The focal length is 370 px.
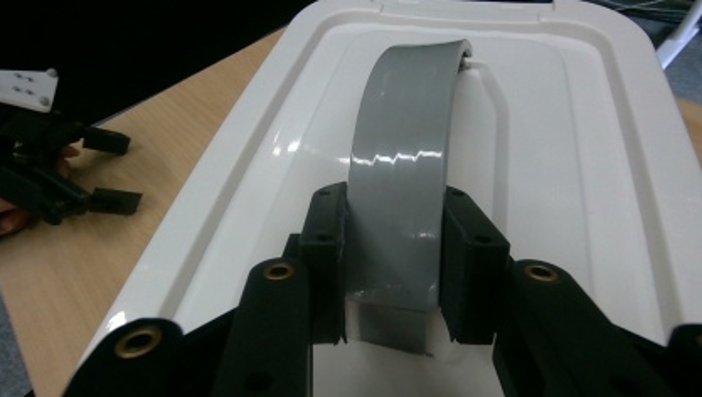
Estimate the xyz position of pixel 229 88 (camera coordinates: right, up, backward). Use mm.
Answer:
(-154, 140, -463)

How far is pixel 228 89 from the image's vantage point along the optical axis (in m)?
0.462

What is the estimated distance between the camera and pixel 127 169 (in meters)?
0.389

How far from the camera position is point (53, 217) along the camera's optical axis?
291 mm

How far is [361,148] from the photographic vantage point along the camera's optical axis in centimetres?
13.0

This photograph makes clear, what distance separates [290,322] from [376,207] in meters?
0.060

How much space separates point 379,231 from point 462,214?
2.8 cm

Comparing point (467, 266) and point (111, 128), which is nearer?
point (467, 266)

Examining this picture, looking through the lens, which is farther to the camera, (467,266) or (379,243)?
(379,243)

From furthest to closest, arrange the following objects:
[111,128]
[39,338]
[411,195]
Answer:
1. [111,128]
2. [39,338]
3. [411,195]

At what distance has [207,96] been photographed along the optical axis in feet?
1.500

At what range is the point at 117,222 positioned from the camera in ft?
1.130

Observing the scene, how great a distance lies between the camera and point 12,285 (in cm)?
31.1

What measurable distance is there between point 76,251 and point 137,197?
2.77 inches

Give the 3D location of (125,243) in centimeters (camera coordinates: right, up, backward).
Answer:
(-20.5, -4.1, -32.9)

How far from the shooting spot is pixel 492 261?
7.7 cm

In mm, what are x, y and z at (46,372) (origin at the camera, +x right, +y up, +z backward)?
(-222, -127, -264)

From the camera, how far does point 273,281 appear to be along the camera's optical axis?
0.071 meters

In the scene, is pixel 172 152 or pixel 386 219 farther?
pixel 172 152

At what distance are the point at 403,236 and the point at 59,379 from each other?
0.972 ft

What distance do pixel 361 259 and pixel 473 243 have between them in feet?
0.149

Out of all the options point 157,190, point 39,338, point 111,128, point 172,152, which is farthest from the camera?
point 111,128
